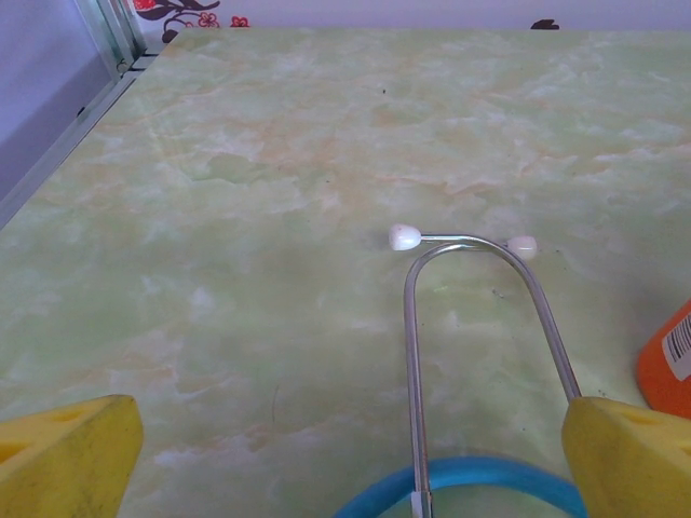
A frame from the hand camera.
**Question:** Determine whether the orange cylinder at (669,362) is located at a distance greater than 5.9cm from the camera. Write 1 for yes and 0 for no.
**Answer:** 1

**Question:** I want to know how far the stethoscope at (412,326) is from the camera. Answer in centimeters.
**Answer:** approximately 18.5cm

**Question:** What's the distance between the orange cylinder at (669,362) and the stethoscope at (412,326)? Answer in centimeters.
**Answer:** approximately 9.2cm

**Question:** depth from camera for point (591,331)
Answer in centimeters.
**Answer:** approximately 18.0cm

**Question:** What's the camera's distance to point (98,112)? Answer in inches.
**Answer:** approximately 13.3in

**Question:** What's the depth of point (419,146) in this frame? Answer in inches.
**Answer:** approximately 10.6in

